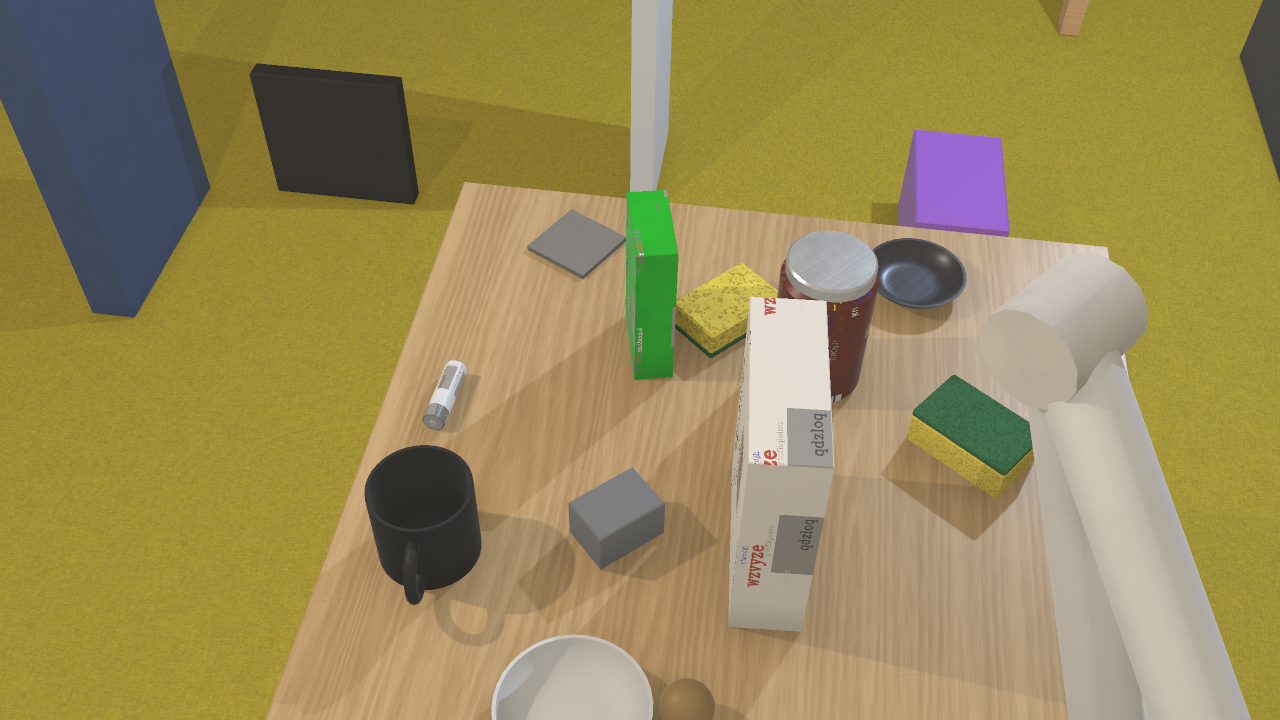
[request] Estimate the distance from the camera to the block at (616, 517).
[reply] ~104.7 cm
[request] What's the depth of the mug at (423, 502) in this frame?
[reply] ~109.8 cm
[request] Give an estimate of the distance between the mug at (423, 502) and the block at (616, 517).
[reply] ~17.6 cm
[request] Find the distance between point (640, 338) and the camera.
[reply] ~116.9 cm
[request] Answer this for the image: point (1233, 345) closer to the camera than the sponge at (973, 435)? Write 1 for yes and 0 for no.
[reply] 0
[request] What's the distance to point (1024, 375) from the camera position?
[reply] ~60.7 cm
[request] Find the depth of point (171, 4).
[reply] ~329.9 cm
